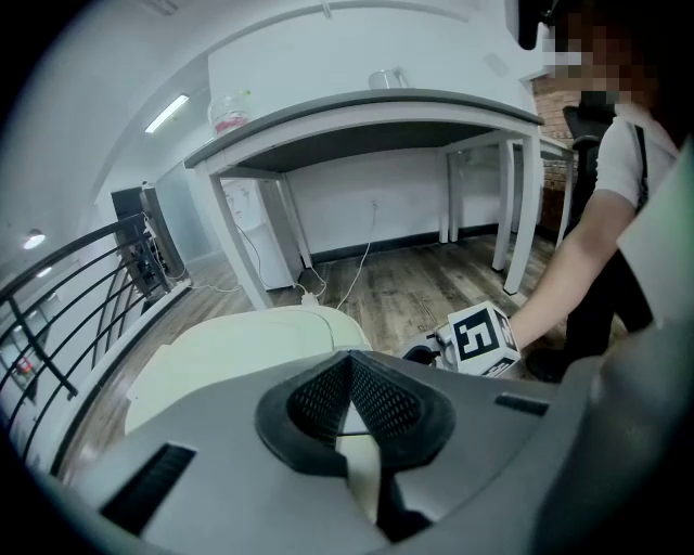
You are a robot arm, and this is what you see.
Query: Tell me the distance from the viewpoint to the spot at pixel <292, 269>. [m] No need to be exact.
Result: 1.05 m
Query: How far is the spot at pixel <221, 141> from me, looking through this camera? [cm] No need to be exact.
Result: 30 cm
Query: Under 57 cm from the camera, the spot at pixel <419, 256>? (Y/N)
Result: N
